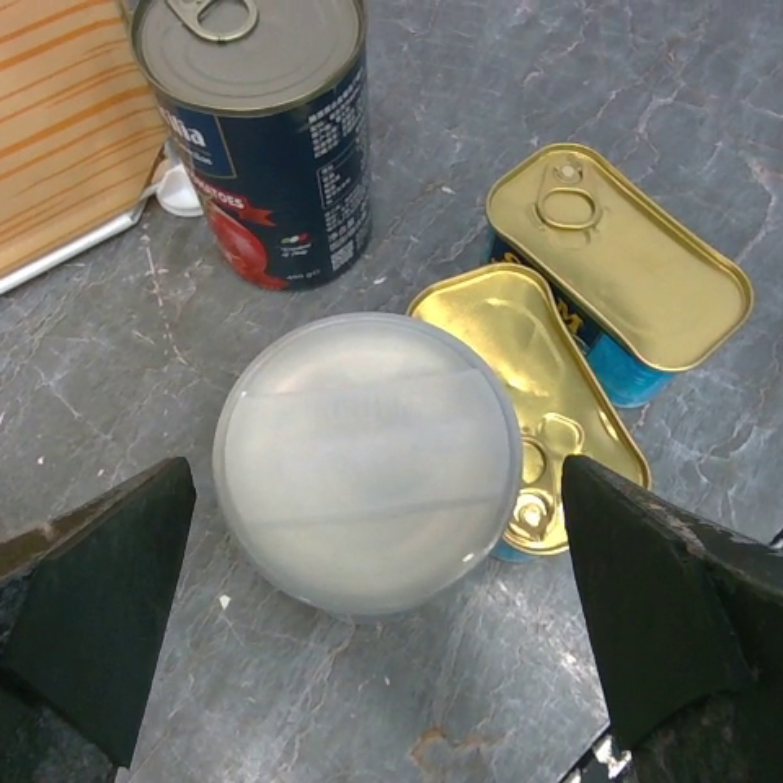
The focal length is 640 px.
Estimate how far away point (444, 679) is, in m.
0.226
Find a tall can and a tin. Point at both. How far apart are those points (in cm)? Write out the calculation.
Tall can: pixel (260, 80), depth ≈ 19.2 cm
Tin: pixel (651, 300), depth ≈ 22.6 cm
Difference across the image ≈ 14.7 cm
Depth difference = 22.6 - 19.2 = 3.4 cm
Total distance = √(difference across the image² + depth difference²) = √(14.7² + 3.4²) = 15.1 cm
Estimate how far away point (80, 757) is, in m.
0.096
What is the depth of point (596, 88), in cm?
32.7
